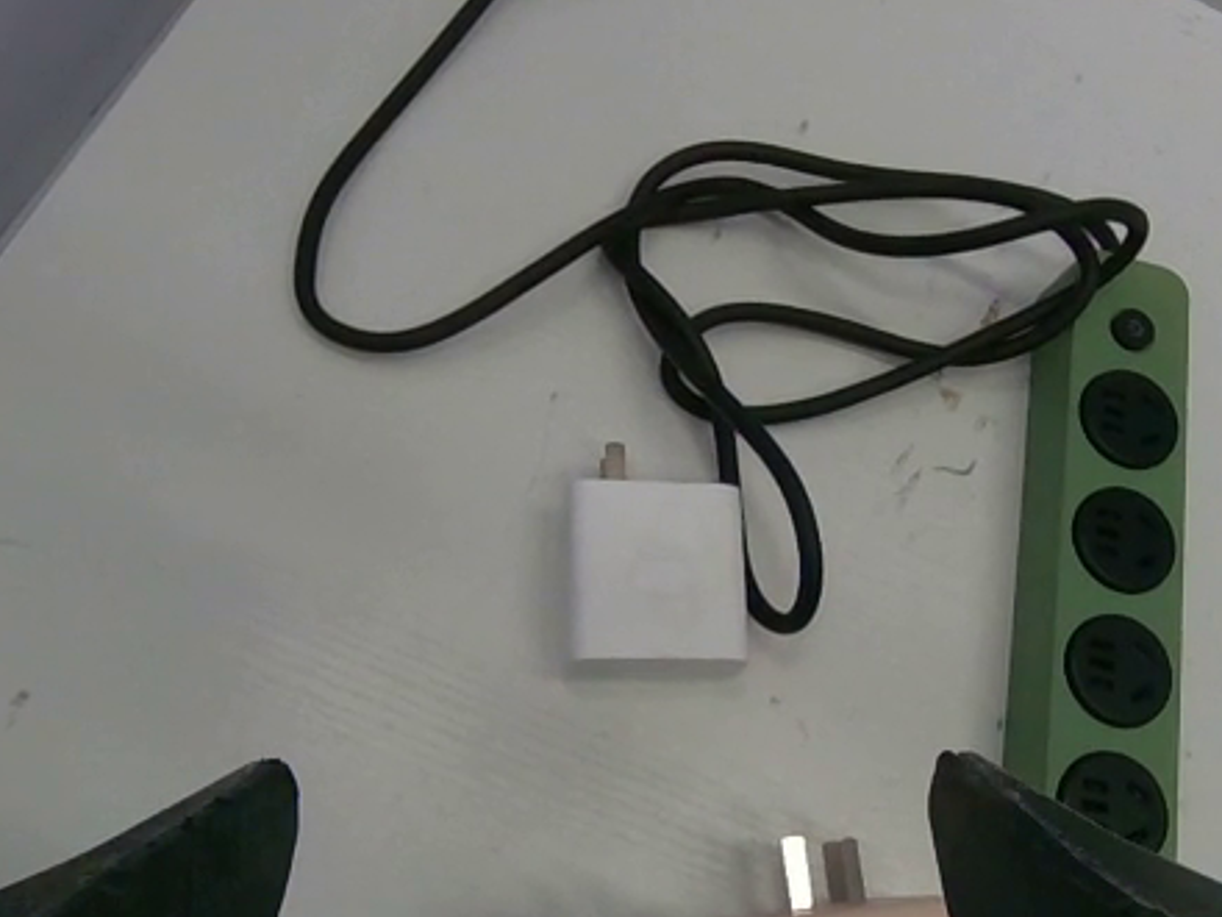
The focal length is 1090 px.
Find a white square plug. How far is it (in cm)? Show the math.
Position in the image: (659, 579)
Edge pixels: (657, 658), (661, 480)
Span in pixels = sqrt((661 - 657)^2 + (658 - 480)^2) = 178 px
True span: about 5.4 cm
Distance = focal length * true span / span in pixels = 1090 * 5.4 / 178 = 33.1 cm
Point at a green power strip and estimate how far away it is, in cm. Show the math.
Position in the image: (1101, 590)
Edge pixels: (1019, 555), (1182, 559)
Span in pixels = sqrt((1182 - 1019)^2 + (559 - 555)^2) = 163 px
True span: about 5.2 cm
Distance = focal length * true span / span in pixels = 1090 * 5.2 / 163 = 34.8 cm
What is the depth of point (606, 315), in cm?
37.3
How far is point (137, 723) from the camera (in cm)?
31.0
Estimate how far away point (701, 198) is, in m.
0.383
